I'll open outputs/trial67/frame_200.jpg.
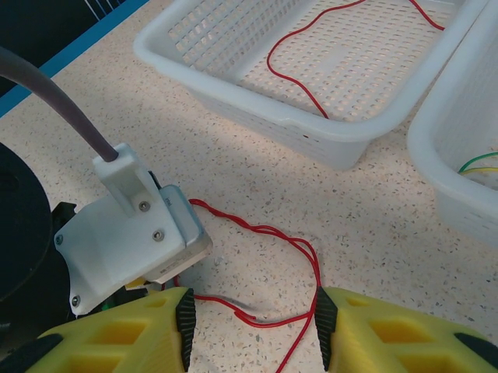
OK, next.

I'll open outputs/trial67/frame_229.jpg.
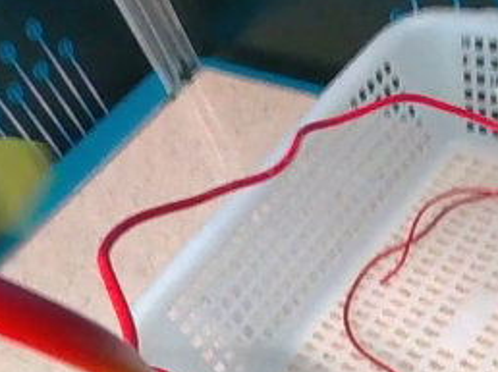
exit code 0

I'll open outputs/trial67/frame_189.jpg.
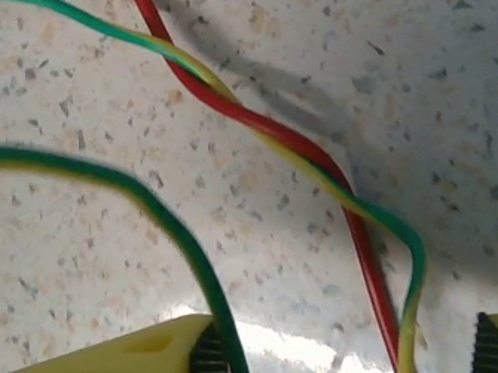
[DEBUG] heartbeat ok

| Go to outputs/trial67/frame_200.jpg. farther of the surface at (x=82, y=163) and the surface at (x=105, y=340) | The surface at (x=82, y=163) |
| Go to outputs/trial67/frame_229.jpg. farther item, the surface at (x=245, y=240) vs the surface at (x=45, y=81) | The surface at (x=45, y=81) |
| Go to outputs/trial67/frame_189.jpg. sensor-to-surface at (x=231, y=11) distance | 118 millimetres |
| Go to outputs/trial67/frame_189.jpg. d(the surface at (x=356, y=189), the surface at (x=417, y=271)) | 20 millimetres |
